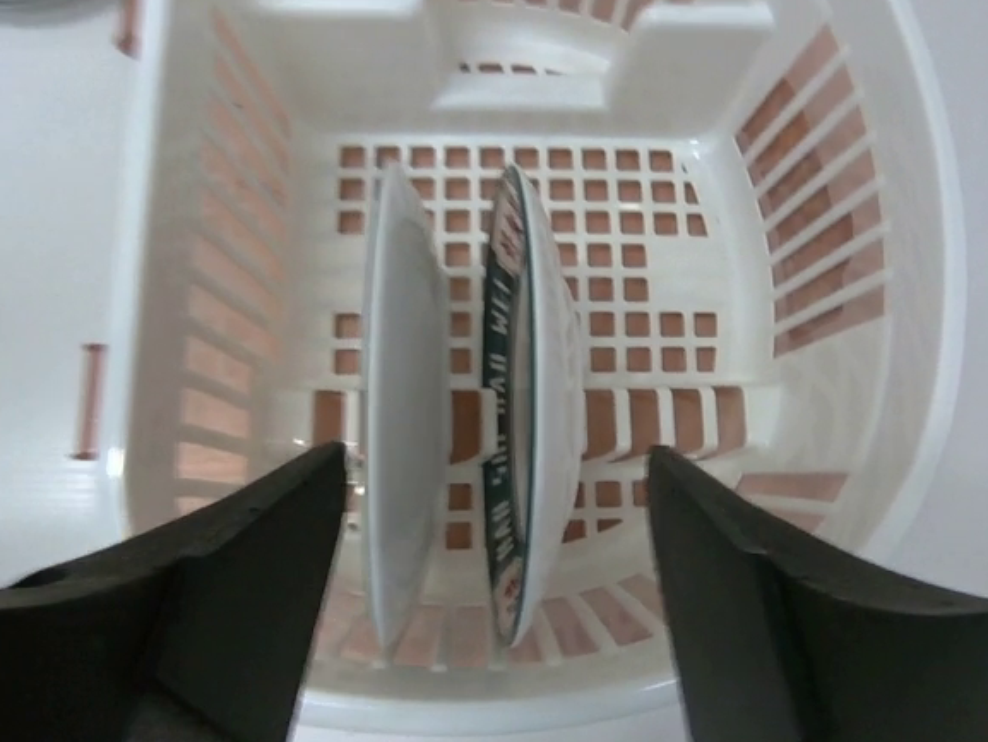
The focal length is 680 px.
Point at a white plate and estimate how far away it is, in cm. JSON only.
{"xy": [404, 412], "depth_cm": 21.1}
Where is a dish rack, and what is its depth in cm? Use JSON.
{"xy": [716, 129], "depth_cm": 41.8}
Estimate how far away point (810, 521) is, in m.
0.28
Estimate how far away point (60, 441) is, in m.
0.39
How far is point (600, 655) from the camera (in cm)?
24.5
